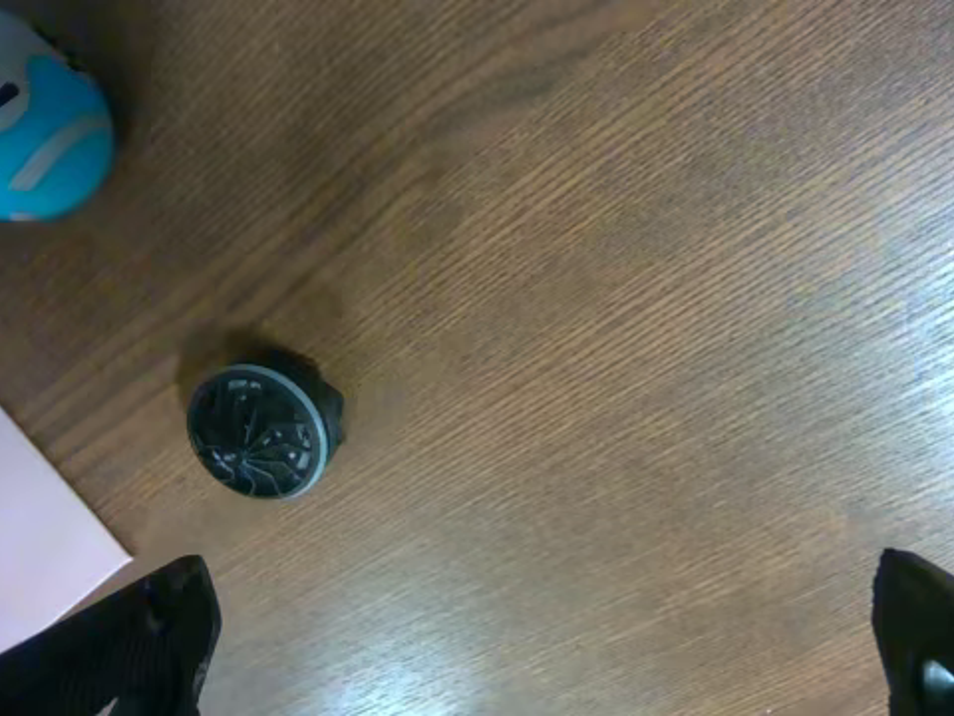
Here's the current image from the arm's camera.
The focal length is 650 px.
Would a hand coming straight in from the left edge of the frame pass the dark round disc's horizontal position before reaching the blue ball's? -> no
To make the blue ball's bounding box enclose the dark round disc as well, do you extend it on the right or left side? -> right
